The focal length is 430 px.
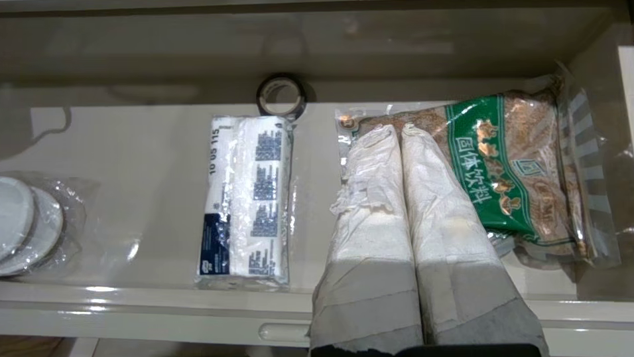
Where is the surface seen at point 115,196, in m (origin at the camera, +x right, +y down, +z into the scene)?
(-0.248, 0.022, 0.561)

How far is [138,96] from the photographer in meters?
0.587

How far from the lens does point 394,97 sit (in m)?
0.520

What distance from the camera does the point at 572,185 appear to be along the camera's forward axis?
41.5cm

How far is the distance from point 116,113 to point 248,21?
0.275 metres

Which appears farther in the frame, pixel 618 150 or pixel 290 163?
pixel 290 163

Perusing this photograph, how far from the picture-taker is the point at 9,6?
0.403 m

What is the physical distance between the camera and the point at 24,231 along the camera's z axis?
524mm

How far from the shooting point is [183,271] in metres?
0.526

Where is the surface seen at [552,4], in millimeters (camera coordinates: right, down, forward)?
(201, -149, 341)

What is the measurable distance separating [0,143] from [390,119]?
51.6 centimetres

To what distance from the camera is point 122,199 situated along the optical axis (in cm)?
55.8

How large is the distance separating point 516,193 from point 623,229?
9.8 centimetres

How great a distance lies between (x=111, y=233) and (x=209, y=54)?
0.819 feet

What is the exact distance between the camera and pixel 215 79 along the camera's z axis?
0.565 metres

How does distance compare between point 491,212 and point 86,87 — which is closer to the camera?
point 491,212

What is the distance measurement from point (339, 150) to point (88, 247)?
0.328 metres

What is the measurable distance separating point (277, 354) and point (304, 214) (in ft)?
0.751

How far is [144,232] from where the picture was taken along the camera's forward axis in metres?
0.543

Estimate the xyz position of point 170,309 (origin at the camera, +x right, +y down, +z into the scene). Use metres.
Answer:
(-0.122, 0.111, 0.379)

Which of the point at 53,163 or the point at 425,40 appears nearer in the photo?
the point at 425,40
